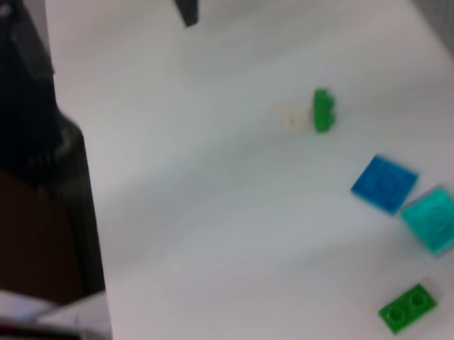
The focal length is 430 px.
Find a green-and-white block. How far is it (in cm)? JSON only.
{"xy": [323, 109], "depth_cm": 33.2}
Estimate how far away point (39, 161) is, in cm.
144.5
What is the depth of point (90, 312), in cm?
71.5
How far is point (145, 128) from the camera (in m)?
0.401
